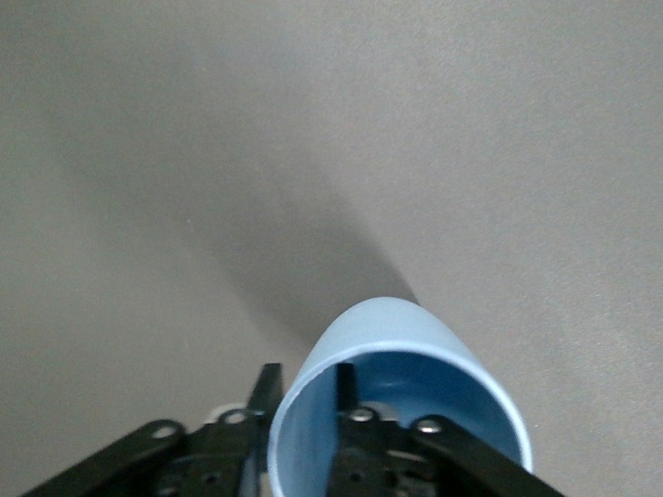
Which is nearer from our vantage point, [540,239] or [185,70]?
[540,239]

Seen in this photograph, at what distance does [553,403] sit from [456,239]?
0.103 meters

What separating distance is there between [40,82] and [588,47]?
0.999 feet

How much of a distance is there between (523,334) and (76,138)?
0.929 feet

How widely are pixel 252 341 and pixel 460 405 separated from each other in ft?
0.401

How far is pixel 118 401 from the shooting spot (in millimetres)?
261

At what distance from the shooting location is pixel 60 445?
0.273m

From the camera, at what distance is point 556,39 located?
19.3 centimetres

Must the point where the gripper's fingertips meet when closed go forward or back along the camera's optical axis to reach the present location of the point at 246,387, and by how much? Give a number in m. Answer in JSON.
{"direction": "forward", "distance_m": 0.080}

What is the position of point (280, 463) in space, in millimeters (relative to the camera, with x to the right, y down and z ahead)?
(-18, 70, 132)

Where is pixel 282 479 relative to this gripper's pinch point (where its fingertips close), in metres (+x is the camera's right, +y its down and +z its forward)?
(-0.007, 0.013, -0.031)

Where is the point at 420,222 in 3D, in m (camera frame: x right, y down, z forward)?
(0.045, -0.016, 0.214)

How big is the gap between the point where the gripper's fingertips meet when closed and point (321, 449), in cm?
2.2

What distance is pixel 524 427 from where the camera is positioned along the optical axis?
218 mm

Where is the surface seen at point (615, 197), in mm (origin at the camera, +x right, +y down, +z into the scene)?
(139, -28, 196)

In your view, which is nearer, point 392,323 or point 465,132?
point 392,323

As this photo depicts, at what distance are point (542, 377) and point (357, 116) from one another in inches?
6.71

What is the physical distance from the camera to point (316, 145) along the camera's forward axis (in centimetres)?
21.9

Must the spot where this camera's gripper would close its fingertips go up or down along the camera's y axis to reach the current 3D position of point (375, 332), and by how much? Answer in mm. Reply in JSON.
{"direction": "up", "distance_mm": 34}

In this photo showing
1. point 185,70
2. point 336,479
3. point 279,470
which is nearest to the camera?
point 336,479

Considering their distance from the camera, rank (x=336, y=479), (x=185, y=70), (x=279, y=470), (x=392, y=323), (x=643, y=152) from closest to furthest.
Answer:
(x=336, y=479), (x=279, y=470), (x=392, y=323), (x=643, y=152), (x=185, y=70)

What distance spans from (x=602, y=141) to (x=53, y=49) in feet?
1.015

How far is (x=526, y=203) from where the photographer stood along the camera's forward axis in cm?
20.4

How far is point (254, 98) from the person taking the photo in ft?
0.726

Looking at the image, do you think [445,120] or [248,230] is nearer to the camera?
[445,120]

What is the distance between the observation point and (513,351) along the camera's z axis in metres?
0.214

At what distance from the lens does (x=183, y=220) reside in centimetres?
23.7
